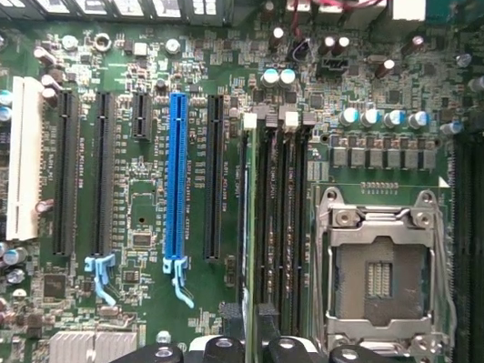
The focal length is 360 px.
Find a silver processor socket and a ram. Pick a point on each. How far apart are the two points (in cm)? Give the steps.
Silver processor socket: at (380, 272), depth ≈ 20.3 cm
Ram: at (250, 232), depth ≈ 19.0 cm
Gap in the image plane ≈ 7.9 cm
Depth gap = 20.3 - 19.0 = 1.3 cm
Total distance = √(gap in the image plane² + depth gap²) = √(7.9² + 1.3²) = 8.0 cm
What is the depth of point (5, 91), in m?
0.19
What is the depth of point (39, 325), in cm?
19.6
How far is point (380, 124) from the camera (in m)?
0.21
